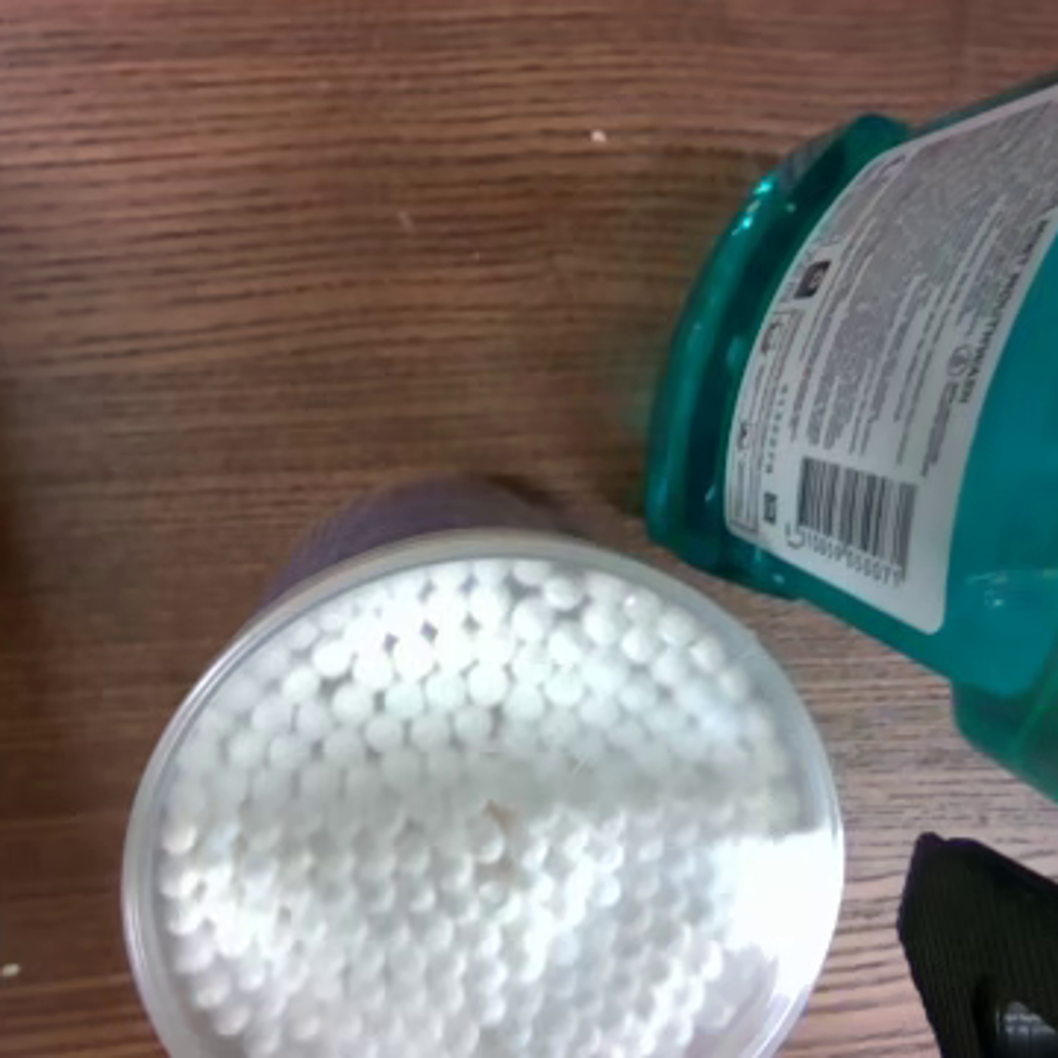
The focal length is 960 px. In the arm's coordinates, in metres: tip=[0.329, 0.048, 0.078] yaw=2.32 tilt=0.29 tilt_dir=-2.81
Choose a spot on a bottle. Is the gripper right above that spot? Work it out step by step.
Bottle: pixel (1038, 415)
Where the gripper would land: (456, 820)
Offset right in the image: about 0.045 m
Offset up in the image: about 0.047 m
Image right, in the arm's axes = (cos(yaw), sin(yaw)) = (cos(2.32), sin(2.32)) = (-0.681, 0.732)
Image up, in the arm's axes = (-sin(yaw), cos(yaw)) = (-0.732, -0.681)
Move = offset right * image right + offset up * image up = 0.045 * (-0.681, 0.732) + 0.047 * (-0.732, -0.681) = (-0.065, 0.001) m
New position = tip + move = (0.329, 0.048) + (-0.065, 0.001) = (0.264, 0.049) m
Length of the move = sqrt((-0.065)^2 + 0.001^2) = 0.065 m
Lined up (within 0.02 m)? 0.065 >= 0.02, so no
